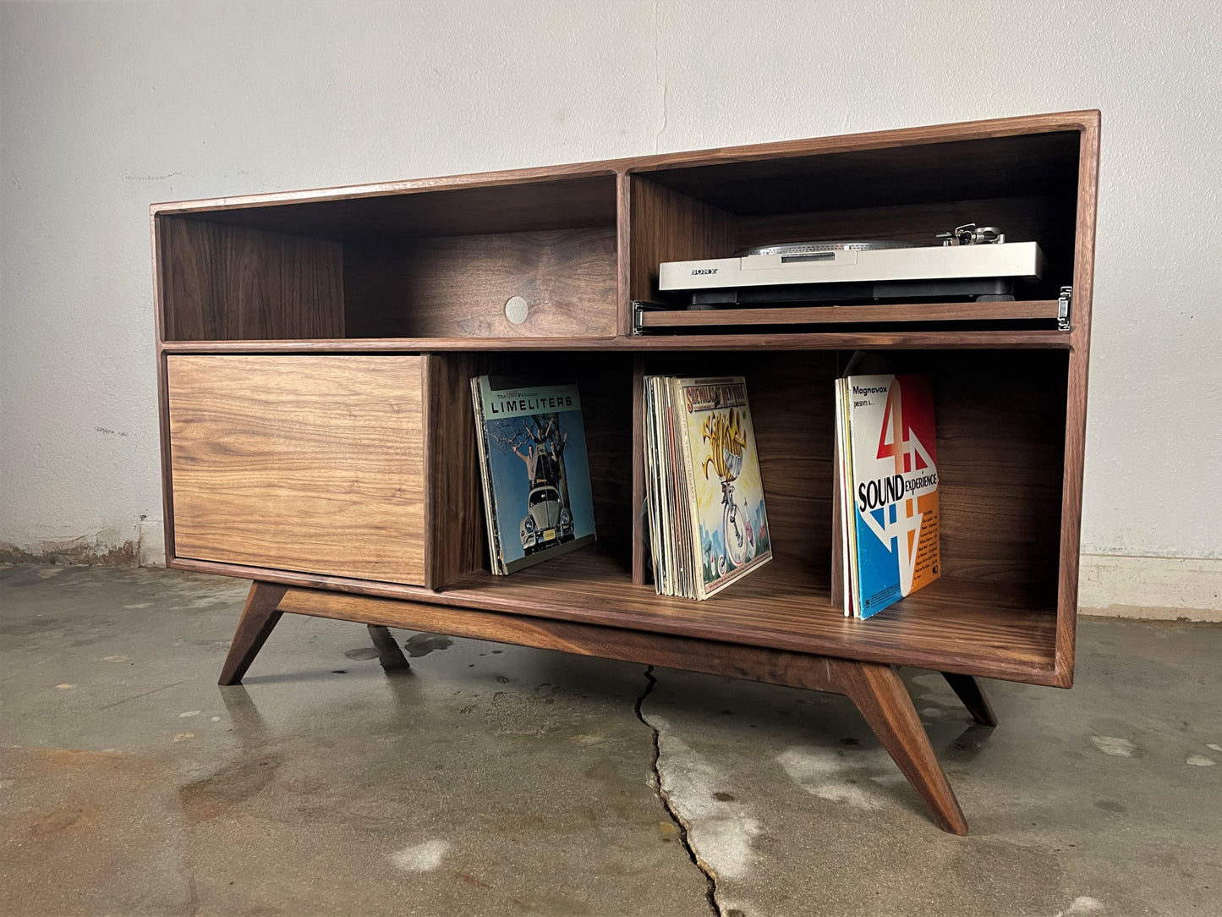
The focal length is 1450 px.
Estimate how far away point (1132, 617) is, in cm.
253.8
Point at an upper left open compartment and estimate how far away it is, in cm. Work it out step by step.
Location: (395, 263)
Opposite edges: (161, 274), (615, 252)
Apparent size = sqrt((615 - 161)^2 + (274 - 252)^2) = 455 px
Physical size ≈ 69.7 cm
Depth = focal length * physical size / apparent size = 1450 * 69.7 / 455 = 222.1 cm
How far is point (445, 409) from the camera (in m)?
1.896
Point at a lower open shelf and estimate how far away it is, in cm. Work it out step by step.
Location: (794, 614)
Opposite edges: (438, 595), (1054, 639)
Apparent size = sqrt((1054 - 438)^2 + (639 - 595)^2) = 618 px
Physical size ≈ 75.8 cm
Depth = focal length * physical size / apparent size = 1450 * 75.8 / 618 = 177.8 cm
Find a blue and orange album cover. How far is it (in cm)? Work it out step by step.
Location: (889, 488)
Opposite edges: (886, 606), (889, 376)
Apparent size = sqrt((889 - 886)^2 + (606 - 376)^2) = 230 px
Physical size ≈ 28.9 cm
Depth = focal length * physical size / apparent size = 1450 * 28.9 / 230 = 182.2 cm
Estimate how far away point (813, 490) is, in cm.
208.7
